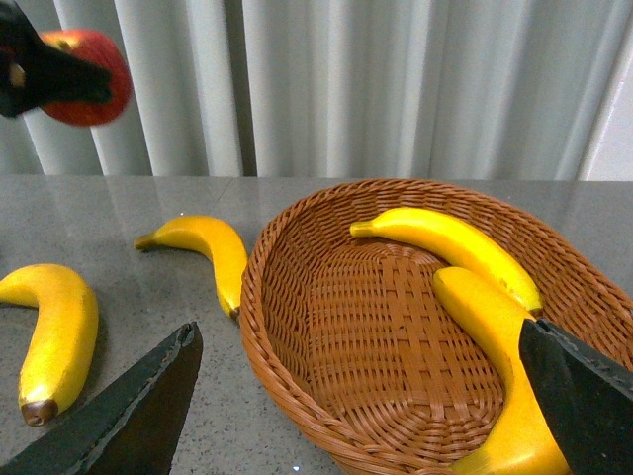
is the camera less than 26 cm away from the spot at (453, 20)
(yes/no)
no
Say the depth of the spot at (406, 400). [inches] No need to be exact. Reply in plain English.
In camera coordinates, the spot at (406, 400) has a depth of 10 in.
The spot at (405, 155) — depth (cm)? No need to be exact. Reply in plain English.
The spot at (405, 155) sits 65 cm from the camera.
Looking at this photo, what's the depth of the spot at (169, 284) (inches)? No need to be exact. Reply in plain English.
The z-distance from the camera to the spot at (169, 284) is 15 in.
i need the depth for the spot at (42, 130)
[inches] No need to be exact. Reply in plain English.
In camera coordinates, the spot at (42, 130) has a depth of 24 in.
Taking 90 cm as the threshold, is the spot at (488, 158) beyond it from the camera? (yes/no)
no
